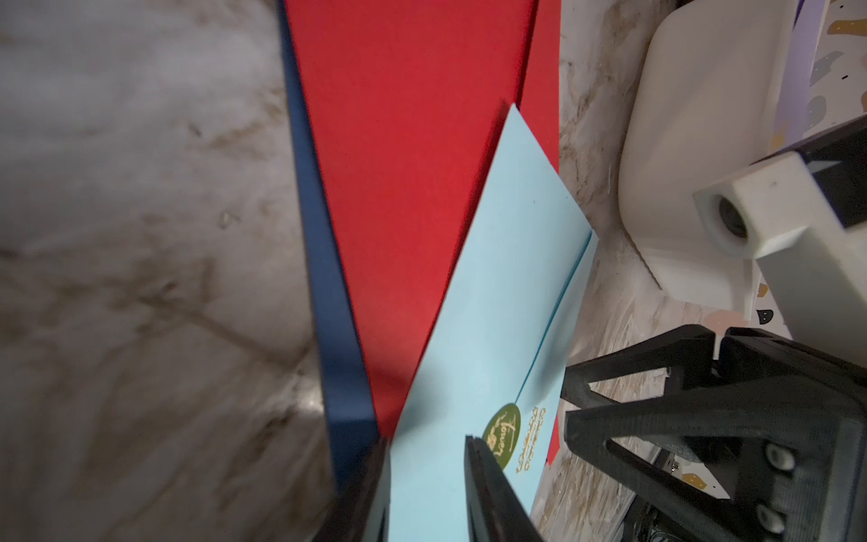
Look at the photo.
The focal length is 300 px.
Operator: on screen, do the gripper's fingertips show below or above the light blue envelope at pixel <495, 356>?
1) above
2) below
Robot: 2
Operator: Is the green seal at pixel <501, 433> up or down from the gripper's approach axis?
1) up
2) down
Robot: 2
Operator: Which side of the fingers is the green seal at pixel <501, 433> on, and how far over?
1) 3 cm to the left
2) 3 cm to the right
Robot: 2
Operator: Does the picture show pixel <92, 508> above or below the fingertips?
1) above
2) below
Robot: 2
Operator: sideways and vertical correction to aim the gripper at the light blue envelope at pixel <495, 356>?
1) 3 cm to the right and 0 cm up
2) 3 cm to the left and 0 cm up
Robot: 1
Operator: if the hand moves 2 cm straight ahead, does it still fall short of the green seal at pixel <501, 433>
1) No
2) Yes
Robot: 2
